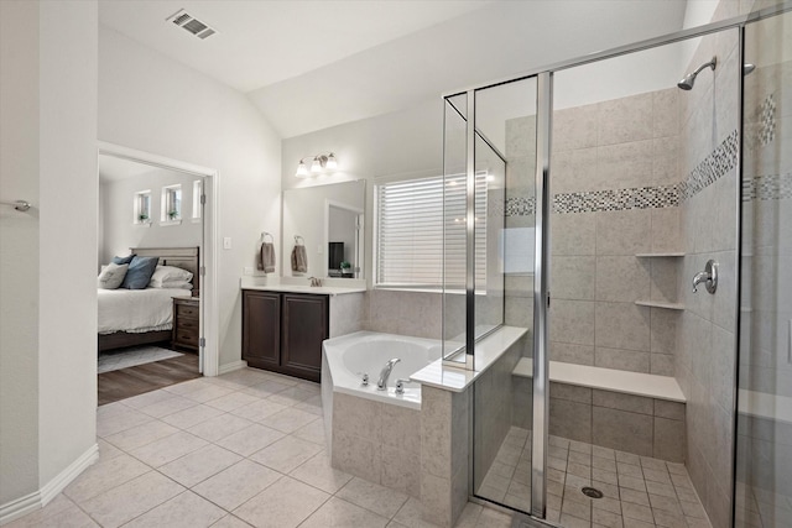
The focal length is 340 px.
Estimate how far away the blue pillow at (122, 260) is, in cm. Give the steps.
Edges: (109, 263), (135, 254)
True size ~ 41.9 cm
Apparent size = sqrt((135 - 109)**2 + (263 - 254)**2) = 28 px
Distance from the camera = focal length * true size / apparent size = 340 * 41.9 / 28 = 508.8 cm
